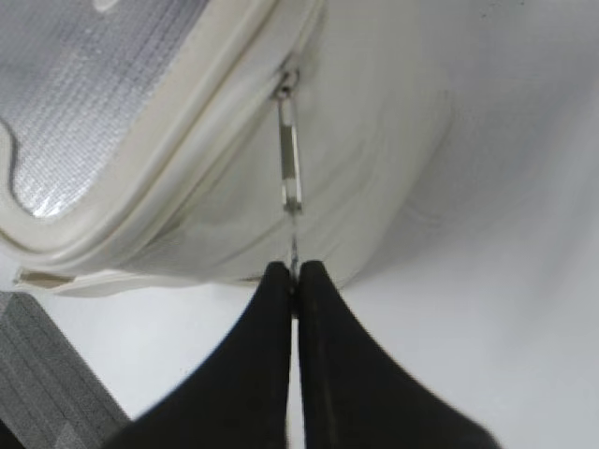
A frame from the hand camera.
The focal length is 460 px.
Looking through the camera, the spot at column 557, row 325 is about one hundred sixty-four millimetres away.
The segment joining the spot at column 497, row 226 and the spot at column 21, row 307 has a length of three hundred five millimetres.
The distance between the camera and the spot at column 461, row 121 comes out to one hundred ninety-one millimetres.
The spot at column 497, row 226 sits one hundred seventy-eight millimetres from the camera.
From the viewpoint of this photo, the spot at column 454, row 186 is one hundred eighty-eight millimetres away.
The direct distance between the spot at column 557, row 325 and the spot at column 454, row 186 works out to sixty-two millimetres.
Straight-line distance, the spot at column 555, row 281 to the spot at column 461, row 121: seventy-one millimetres.
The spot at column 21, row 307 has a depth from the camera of three hundred fifteen millimetres.
